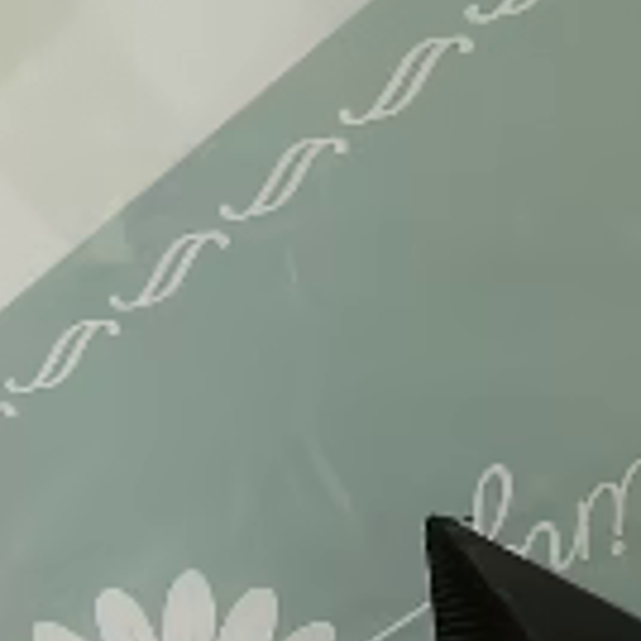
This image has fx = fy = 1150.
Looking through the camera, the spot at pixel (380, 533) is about 29.5 cm away.
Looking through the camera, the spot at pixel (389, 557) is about 29.8 cm away.
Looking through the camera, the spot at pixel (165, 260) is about 27.0 cm away.
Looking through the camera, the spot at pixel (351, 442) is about 28.7 cm away.
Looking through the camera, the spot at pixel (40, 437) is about 28.2 cm away.
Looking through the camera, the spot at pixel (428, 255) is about 27.4 cm away.
